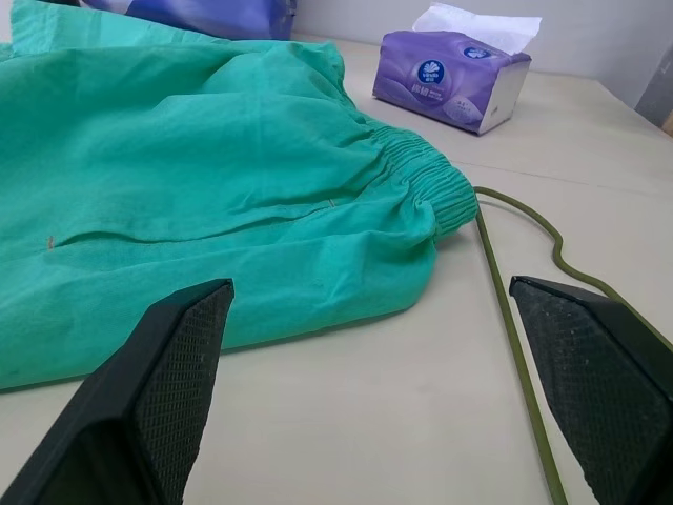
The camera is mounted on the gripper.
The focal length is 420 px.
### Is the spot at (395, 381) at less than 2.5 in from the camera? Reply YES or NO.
NO

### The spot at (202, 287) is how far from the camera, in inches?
Approximately 3.5 in.

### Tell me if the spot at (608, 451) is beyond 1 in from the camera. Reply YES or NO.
YES

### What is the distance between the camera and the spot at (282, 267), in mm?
About 171 mm.

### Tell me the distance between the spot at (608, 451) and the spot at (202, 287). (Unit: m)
Estimated: 0.081 m.

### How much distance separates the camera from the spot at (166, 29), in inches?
Estimated at 13.6 in.

